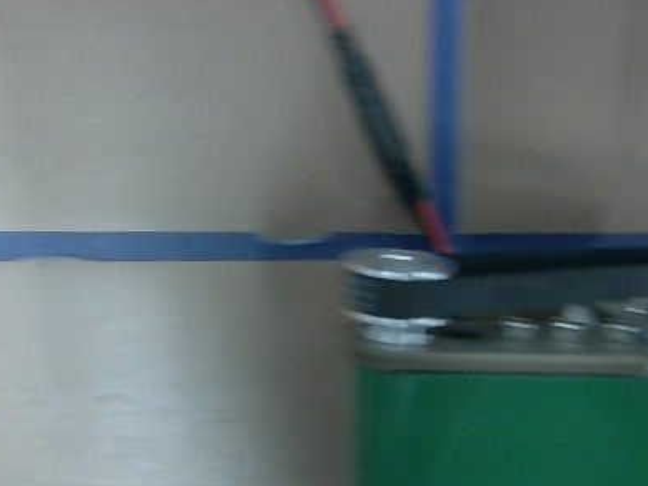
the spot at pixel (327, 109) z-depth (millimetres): 264
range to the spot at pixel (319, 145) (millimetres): 267
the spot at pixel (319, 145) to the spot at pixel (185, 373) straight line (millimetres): 97
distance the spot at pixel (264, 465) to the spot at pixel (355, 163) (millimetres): 120
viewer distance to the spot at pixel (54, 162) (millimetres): 266
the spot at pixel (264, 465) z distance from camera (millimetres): 293
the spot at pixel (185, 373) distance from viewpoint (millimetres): 284
